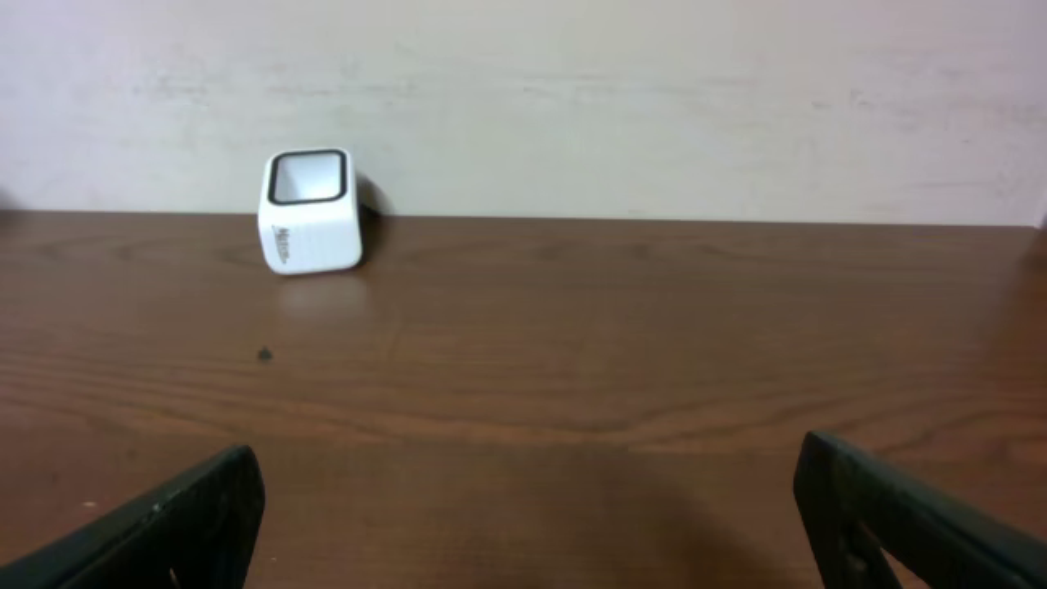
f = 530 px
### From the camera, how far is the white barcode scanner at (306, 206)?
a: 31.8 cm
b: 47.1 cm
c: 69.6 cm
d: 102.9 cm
b

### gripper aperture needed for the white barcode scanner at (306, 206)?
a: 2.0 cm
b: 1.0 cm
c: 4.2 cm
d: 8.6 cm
d

